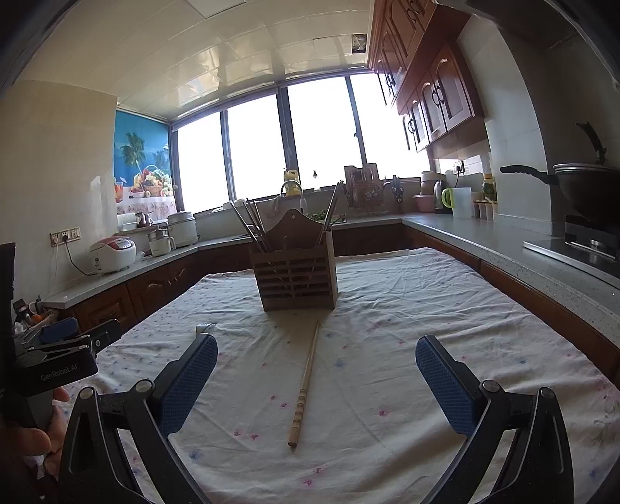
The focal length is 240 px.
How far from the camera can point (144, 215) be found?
1.641 metres

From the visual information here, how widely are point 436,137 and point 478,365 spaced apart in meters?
1.367

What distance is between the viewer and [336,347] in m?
0.303

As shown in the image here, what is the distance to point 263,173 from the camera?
2.161 meters

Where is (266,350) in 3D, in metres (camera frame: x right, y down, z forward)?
(-0.069, 0.118, 0.317)

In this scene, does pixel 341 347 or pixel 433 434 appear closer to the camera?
pixel 433 434

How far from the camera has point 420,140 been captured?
4.627 ft

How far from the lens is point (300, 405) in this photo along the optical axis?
8.02 inches

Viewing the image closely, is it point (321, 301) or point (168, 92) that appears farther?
point (168, 92)

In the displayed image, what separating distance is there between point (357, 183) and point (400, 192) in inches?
13.05

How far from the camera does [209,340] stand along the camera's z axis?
0.325 ft

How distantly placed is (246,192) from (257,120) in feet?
2.486

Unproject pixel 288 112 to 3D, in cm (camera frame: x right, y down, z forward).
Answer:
(-26.0, -148.6, 196.0)

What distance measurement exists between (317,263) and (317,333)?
0.123m

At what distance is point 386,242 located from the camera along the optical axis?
1412mm

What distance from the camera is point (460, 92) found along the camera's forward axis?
68.4 cm

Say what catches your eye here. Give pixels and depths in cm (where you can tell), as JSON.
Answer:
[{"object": "wok", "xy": [581, 186]}, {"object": "holder", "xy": [297, 273], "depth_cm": 42.2}, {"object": "wooden chopstick", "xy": [305, 383], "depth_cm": 23.8}]

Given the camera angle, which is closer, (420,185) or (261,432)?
(261,432)
